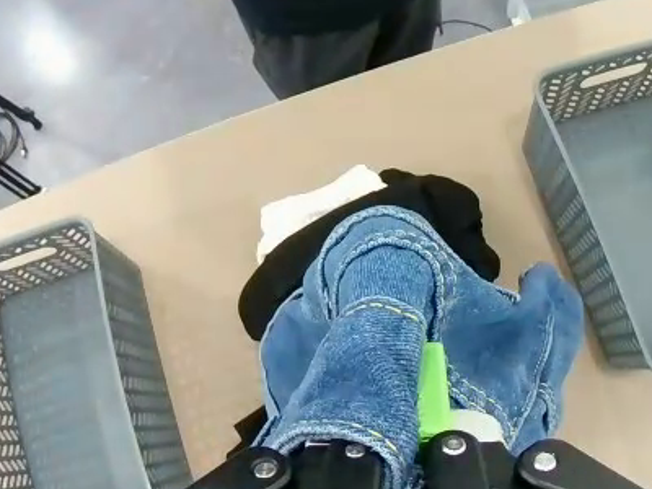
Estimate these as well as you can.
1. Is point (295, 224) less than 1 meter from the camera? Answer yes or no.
yes
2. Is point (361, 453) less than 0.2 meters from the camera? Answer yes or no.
yes
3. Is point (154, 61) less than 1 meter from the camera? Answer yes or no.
no
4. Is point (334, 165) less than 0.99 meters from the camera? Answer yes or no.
yes
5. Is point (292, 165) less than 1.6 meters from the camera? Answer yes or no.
yes
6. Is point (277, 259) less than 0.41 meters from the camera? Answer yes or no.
no
